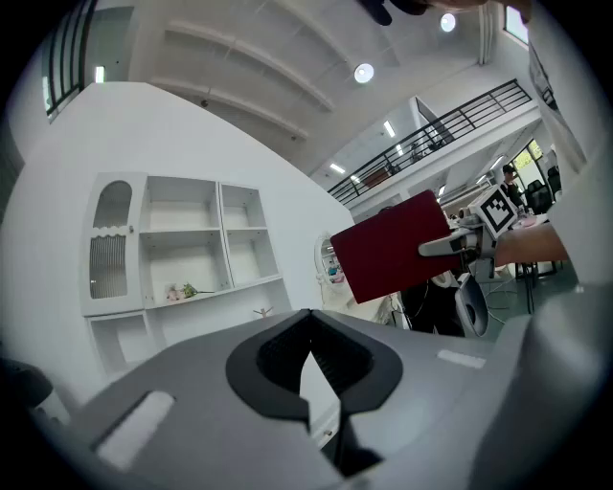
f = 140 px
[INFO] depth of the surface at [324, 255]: 157.0 cm
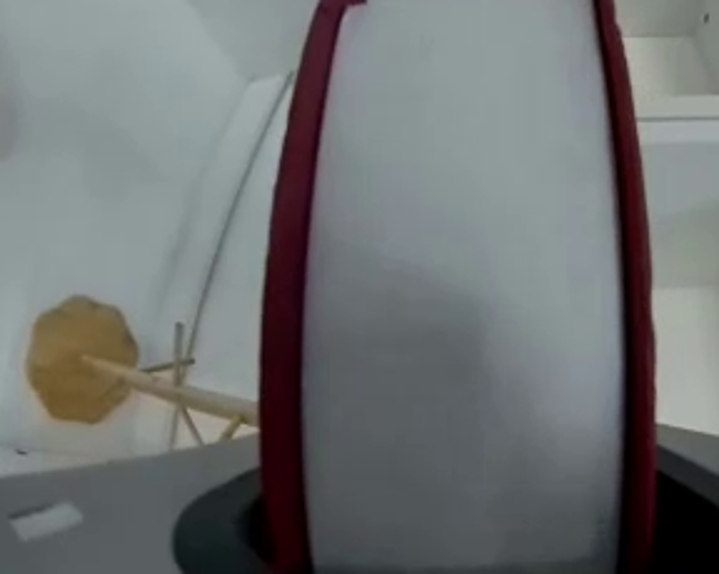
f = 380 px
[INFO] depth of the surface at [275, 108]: 66.2 cm
